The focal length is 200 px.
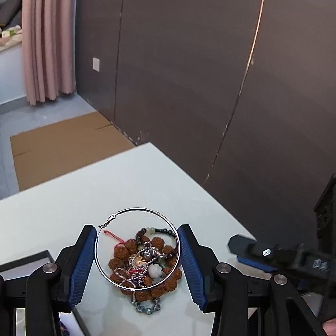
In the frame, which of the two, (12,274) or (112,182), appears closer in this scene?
(12,274)

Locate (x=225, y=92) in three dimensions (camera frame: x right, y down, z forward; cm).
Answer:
(19.6, -25.0, 62.0)

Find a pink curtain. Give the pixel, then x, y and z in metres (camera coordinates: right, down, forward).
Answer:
(46, 25), at (-0.775, -1.006, 0.931)

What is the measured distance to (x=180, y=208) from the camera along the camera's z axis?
1.032 ft

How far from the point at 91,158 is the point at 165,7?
0.818m

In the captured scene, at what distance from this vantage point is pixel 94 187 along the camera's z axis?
31.2cm

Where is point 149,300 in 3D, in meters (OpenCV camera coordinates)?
(-0.016, 0.157, 0.200)

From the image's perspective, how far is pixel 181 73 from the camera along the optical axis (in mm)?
724

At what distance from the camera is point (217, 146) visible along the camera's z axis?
0.726 metres

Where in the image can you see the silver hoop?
[137, 247]

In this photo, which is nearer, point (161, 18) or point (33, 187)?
point (33, 187)

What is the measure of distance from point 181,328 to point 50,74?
1615mm

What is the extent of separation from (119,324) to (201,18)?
80.9 cm

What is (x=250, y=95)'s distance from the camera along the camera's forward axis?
1.829 feet

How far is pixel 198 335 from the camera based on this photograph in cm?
17.3

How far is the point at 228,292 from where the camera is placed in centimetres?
6.1

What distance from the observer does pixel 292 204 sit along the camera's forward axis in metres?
0.554

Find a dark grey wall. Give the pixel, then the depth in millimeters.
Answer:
(199, 64), 646 millimeters

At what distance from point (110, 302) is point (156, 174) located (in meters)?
0.228

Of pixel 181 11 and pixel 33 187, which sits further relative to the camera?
pixel 181 11
